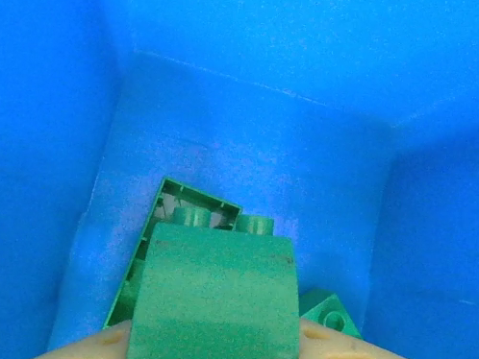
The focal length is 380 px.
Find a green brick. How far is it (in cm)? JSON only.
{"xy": [216, 312], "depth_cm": 7.0}
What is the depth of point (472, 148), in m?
0.127
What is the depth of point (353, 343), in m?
0.075
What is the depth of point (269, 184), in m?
0.164
